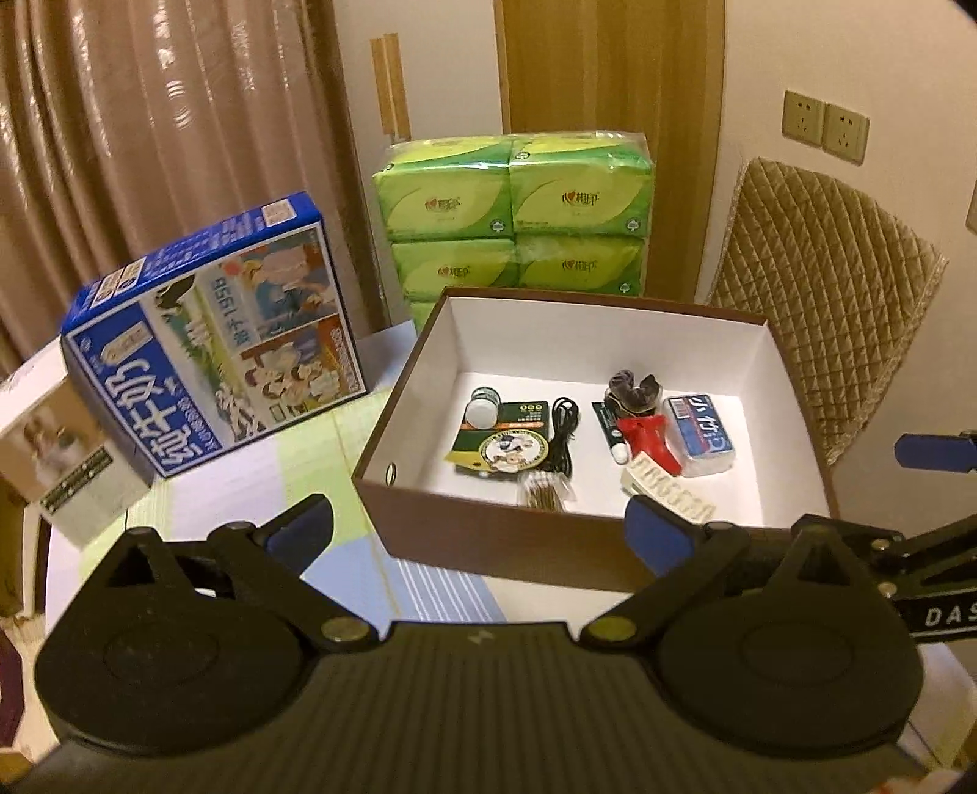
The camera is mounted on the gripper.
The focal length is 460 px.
Operator: Measured side to side, is the round badge seen at (510, 451) larger than 2 inches? Answer yes or no.
Robot: yes
Operator: How far does the camera sit from the brown box seen at (530, 346), in inches? Leave out the unit.
Robot: 19.7
Operator: Tell me how far into the scene the round badge seen at (510, 451) sits, measured from the camera. Give it in inches. Leave out the unit.
Robot: 17.0
Operator: Please give distance of the round badge seen at (510, 451) from the brown box seen at (530, 346). Give it in inches. Leave out the unit.
Robot: 5.1
